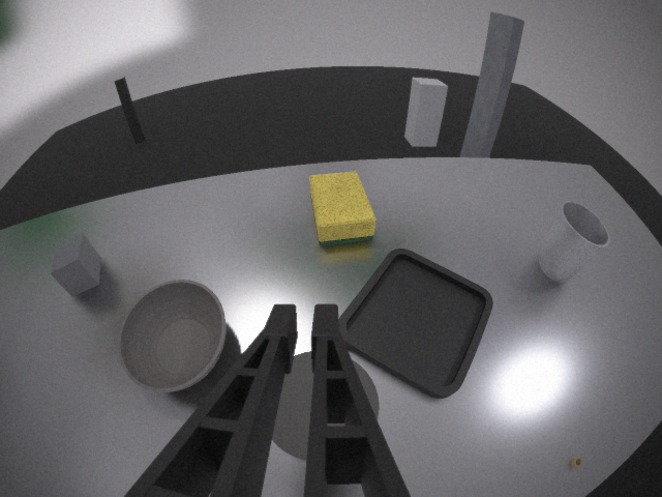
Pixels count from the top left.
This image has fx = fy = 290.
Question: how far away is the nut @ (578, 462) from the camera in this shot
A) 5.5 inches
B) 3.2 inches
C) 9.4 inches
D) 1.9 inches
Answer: A

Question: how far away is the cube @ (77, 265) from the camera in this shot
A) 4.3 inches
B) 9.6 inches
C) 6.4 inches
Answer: B

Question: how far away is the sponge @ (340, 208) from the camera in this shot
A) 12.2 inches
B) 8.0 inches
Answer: A

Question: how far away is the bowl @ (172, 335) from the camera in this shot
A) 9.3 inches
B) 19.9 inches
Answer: A

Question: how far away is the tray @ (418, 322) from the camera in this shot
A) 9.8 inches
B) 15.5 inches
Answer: A

